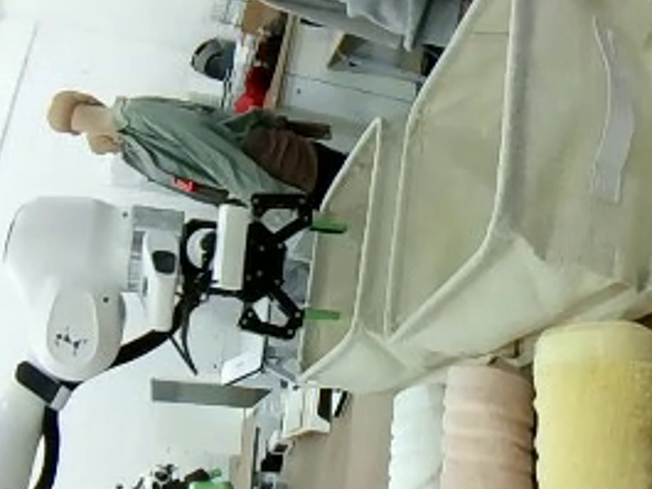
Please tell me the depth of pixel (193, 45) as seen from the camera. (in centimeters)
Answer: The depth is 592.8 centimeters.
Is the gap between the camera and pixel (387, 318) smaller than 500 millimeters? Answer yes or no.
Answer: No
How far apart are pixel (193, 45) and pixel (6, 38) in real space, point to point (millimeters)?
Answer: Roughly 1268 millimeters in a straight line.
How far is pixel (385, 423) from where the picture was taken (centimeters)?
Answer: It's about 113.1 centimeters away.
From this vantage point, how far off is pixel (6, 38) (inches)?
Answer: It's about 218.2 inches away.
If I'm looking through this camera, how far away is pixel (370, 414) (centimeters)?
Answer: About 121.4 centimeters from the camera.
